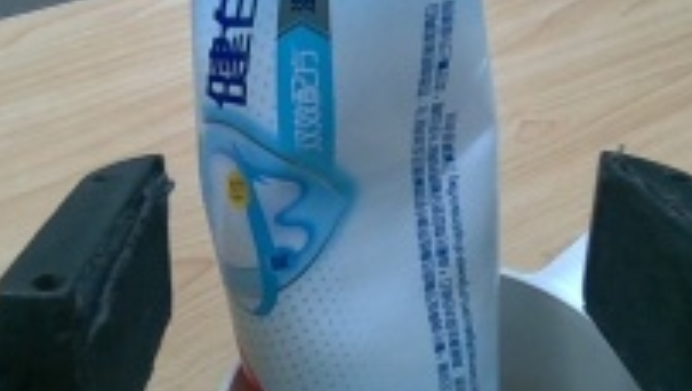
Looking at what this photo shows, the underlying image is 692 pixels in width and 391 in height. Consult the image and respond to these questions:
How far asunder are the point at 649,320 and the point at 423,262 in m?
0.033

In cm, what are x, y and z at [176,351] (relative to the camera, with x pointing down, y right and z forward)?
(5.0, -5.5, 24.0)

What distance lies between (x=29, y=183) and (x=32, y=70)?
7.5 cm

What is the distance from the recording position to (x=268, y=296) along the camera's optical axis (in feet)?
0.363

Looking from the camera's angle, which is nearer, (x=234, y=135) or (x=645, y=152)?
(x=234, y=135)

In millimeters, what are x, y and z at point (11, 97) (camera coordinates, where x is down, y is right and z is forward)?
(-43, -149, 320)

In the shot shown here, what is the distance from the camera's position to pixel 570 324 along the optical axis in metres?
0.139

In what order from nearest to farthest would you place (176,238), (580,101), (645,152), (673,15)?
1. (176,238)
2. (645,152)
3. (580,101)
4. (673,15)

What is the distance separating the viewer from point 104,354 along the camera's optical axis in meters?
0.073

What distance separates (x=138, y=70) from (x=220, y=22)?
0.250 meters

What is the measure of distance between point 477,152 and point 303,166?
0.089 ft

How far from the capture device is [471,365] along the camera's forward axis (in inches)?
4.83

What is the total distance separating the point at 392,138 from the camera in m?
0.104

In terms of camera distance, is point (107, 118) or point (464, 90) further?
point (107, 118)

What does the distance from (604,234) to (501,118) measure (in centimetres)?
22.8

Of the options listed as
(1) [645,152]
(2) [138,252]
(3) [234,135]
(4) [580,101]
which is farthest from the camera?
(4) [580,101]

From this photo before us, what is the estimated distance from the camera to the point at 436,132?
0.107 meters

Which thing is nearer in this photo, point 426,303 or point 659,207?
point 659,207

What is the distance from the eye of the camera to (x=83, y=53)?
0.343 m

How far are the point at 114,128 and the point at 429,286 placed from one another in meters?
0.228

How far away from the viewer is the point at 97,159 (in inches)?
11.70

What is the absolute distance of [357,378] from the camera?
0.376 feet

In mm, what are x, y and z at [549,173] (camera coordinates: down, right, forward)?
(-9, 81, 301)
